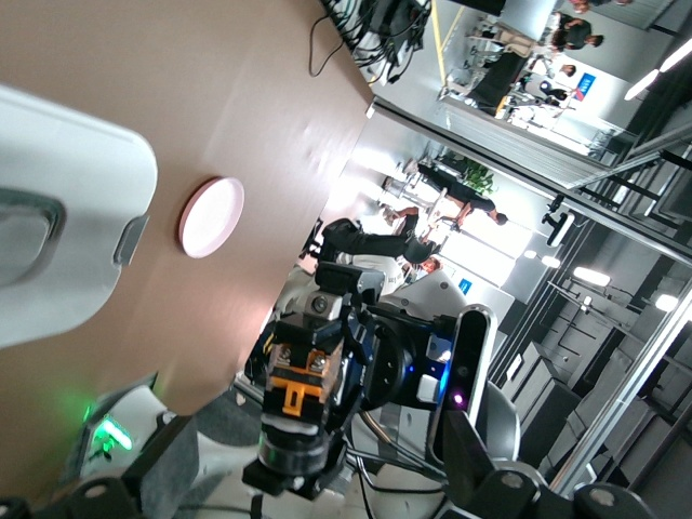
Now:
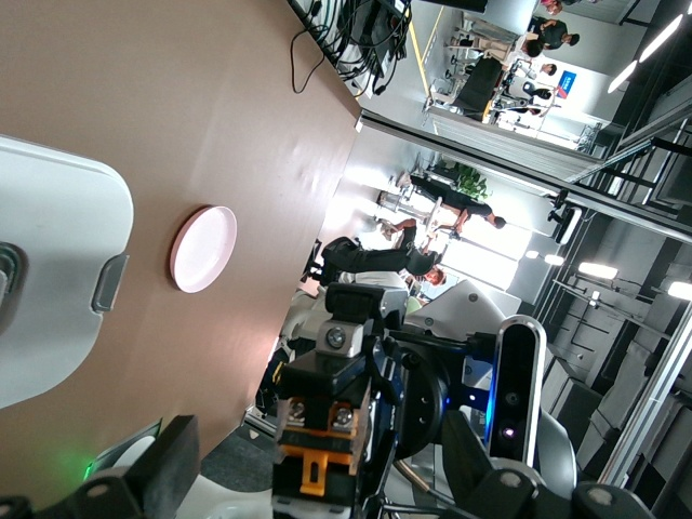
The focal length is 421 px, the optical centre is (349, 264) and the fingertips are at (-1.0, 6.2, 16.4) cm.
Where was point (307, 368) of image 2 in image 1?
[296, 323]
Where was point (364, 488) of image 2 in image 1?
[331, 422]
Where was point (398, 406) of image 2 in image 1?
[367, 366]
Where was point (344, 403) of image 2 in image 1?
[320, 351]
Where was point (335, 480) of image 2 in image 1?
[308, 405]
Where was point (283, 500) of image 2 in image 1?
[269, 416]
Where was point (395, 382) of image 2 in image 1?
[365, 345]
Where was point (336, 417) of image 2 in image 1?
[313, 361]
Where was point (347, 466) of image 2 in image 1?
[318, 397]
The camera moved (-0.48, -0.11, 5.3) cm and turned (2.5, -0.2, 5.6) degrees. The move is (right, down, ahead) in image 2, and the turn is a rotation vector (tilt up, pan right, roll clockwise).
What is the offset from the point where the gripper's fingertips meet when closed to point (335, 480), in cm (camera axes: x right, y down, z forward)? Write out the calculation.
In image 1: (308, 405)
Lens distortion: small
With the camera's turn undone = (308, 405) rotated by (-2.5, 0.2, -5.6) degrees = (324, 429)
Shift in y = 429 - 480 = -51 px
Pixels from centre = 429 - 264 = 165 px
Depth = (focal length * move down - pixels from centre * move ahead) / shift = (421 * (-0.11) - 165 * 5.3) / (-51) = (-46.31 - 874.5) / (-51) = -920.81 / (-51) = 18.1 cm
Right of the camera ≈ -0.6 cm
Down from the camera ≈ 9.5 cm
From the fingertips = (right, down, depth) - fingertips = (-0.6, 9.5, 18.1) - (-1.0, 6.2, 16.4) = (0.4, 3.3, 1.7) cm
Between the fingers? no
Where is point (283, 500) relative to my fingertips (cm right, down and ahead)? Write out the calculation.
In image 1: (269, 416)
Lens distortion: small
With the camera's turn undone = (269, 416) rotated by (-2.5, 0.2, -5.6) degrees = (286, 444)
Shift in y = 444 - 500 = -56 px
Pixels from centre = 444 - 264 = 180 px
Depth = (focal length * move down - pixels from centre * move ahead) / shift = (421 * (-0.11) - 180 * 5.3) / (-56) = (-46.31 - 954) / (-56) = -1000.31 / (-56) = 17.9 cm
Right of the camera ≈ -2.8 cm
Down from the camera ≈ 10.2 cm
From the fingertips = (right, down, depth) - fingertips = (-2.8, 10.2, 17.9) - (-1.0, 6.2, 16.4) = (-1.8, 4.0, 1.5) cm
Between the fingers? no
